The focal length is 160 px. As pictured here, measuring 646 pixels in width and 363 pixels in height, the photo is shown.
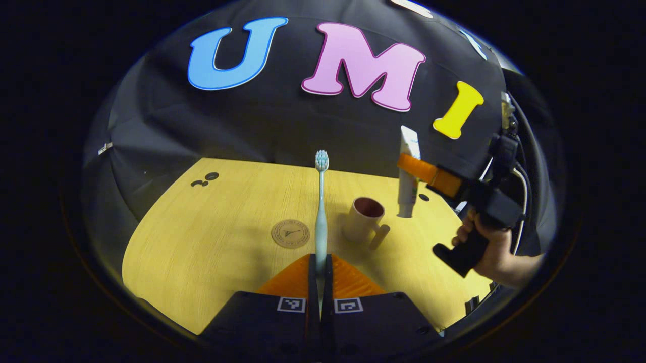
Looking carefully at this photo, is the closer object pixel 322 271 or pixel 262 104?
pixel 322 271

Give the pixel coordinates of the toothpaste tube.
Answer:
[405, 177]

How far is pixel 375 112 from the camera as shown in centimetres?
45.8

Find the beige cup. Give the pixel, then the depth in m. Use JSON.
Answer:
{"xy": [364, 220], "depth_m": 0.320}

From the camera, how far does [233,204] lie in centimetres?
40.8

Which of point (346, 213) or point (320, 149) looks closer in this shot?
point (346, 213)

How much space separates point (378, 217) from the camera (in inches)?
12.48

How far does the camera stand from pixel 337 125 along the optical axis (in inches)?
19.51

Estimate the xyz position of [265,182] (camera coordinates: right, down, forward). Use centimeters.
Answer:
(-19.2, -1.5, 52.3)

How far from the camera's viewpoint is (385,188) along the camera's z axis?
652mm

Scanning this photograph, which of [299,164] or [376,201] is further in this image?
[299,164]

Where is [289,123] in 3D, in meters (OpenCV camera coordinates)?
(-0.107, -0.231, 0.479)

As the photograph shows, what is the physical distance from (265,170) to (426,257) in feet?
2.084

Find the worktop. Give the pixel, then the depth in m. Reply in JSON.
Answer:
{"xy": [202, 241], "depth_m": 0.277}

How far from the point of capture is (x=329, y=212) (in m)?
0.452

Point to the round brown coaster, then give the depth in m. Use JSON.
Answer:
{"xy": [290, 234], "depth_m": 0.364}

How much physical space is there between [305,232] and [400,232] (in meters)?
0.280

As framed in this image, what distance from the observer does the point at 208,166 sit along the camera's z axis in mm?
529

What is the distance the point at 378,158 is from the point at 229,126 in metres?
0.566

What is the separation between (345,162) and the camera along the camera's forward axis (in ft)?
2.010

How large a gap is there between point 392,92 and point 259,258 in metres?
0.630
